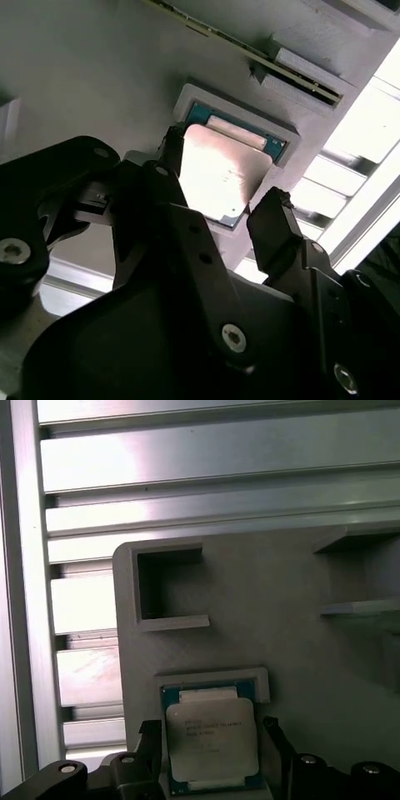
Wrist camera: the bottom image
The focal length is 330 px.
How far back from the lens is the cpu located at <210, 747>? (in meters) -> 0.158 m
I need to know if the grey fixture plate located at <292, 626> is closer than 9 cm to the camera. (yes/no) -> no
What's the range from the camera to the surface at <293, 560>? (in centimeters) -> 17.9 cm
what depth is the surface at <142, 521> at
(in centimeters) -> 18.5 cm
